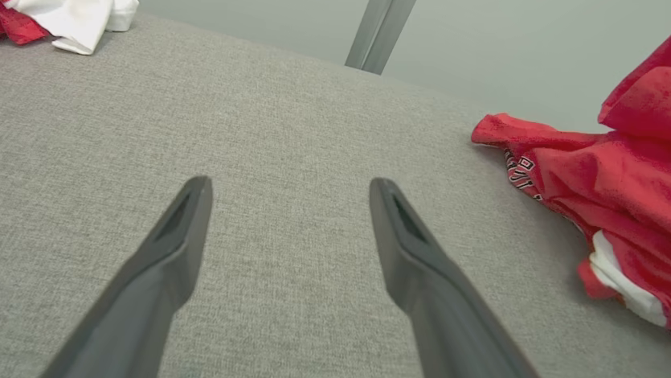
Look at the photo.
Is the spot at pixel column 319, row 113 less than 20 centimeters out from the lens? no
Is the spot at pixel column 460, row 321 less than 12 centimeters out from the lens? yes
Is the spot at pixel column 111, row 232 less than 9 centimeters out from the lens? no
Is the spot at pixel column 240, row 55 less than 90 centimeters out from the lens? yes
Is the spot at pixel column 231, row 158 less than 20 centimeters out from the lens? no
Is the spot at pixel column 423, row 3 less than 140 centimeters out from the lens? yes
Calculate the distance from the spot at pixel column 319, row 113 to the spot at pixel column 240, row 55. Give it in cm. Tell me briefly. It's about 10.9 centimeters.
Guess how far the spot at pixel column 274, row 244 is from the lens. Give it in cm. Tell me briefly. It's 20.8 centimeters away.
